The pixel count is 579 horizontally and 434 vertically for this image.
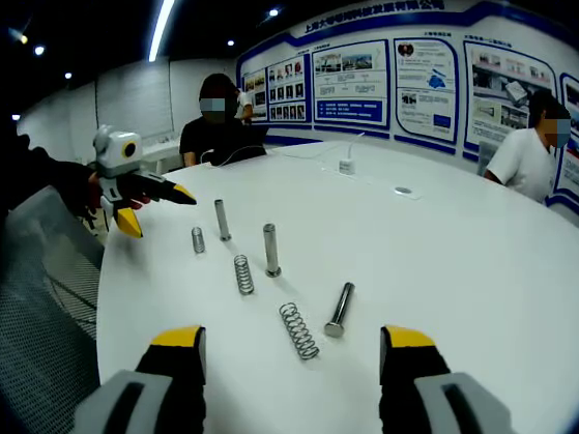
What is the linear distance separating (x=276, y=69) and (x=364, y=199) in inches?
141.27

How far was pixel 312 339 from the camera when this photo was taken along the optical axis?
0.511 ft

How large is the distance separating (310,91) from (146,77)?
316.1 cm

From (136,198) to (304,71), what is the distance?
10.191 feet

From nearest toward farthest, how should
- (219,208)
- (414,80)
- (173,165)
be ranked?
(219,208), (414,80), (173,165)

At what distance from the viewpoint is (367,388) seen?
110 millimetres

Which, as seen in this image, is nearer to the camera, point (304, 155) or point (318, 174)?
point (318, 174)

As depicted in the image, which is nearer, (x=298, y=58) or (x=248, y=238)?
(x=248, y=238)

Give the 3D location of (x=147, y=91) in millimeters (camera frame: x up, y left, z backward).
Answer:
(2431, 2705, -3021)

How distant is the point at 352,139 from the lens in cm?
243.1

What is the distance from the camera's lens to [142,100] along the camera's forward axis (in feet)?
9.931

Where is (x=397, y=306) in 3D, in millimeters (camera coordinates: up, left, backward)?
(-83, -102, -176)

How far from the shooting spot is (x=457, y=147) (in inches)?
57.53

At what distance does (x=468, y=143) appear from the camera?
4.423 feet

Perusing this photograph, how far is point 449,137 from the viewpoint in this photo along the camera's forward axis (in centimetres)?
149.4

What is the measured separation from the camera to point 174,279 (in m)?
0.222

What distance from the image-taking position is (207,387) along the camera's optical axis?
11.4 centimetres

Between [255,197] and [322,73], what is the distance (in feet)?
8.865

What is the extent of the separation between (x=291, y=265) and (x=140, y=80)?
4.675 meters

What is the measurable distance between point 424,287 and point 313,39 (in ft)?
10.612

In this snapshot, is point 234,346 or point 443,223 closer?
point 234,346

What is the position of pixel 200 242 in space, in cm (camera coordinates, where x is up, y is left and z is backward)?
(-3.4, 12.2, -28.1)

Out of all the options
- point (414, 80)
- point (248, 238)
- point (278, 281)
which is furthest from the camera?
point (414, 80)
